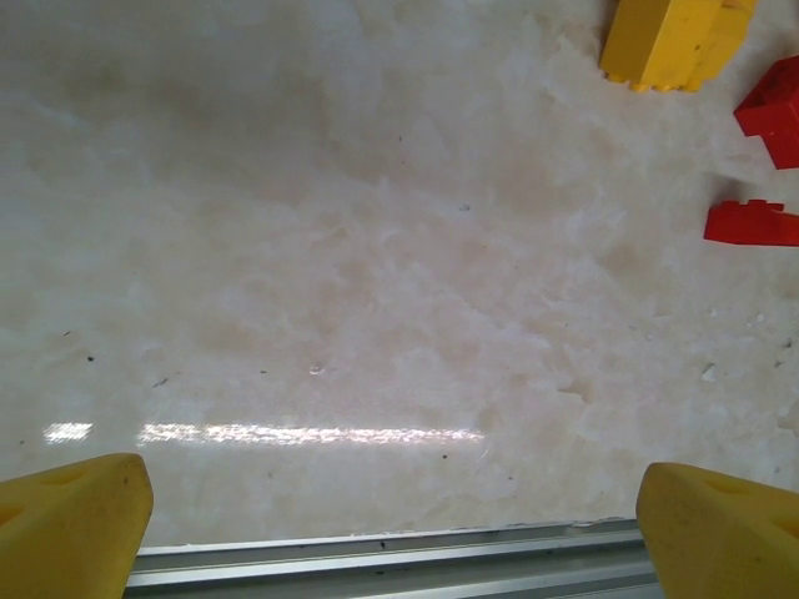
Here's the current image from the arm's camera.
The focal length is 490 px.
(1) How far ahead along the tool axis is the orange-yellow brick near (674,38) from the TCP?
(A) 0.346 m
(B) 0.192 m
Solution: B
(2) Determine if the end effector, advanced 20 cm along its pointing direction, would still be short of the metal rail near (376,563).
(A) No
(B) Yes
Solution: A
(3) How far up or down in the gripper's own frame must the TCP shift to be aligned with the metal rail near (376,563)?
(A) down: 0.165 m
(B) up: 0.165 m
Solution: A
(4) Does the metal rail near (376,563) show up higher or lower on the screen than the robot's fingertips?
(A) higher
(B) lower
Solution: B
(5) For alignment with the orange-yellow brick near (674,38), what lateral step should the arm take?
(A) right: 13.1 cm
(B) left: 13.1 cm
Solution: A
